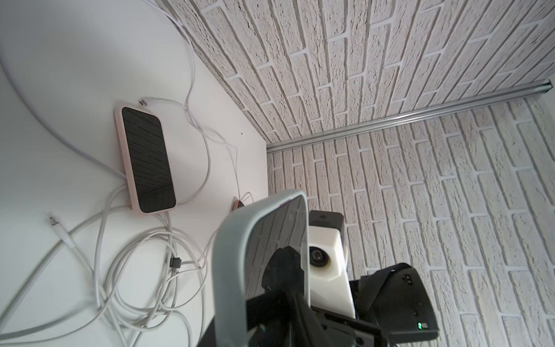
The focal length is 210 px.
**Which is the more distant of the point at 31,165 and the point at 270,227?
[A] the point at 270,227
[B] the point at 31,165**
B

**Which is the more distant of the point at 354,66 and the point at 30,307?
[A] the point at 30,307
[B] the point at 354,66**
B

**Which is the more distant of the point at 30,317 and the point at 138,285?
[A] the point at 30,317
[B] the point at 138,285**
B

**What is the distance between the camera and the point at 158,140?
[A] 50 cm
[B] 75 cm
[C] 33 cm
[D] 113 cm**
C

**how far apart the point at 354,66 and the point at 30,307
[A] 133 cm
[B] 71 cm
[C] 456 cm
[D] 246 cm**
B

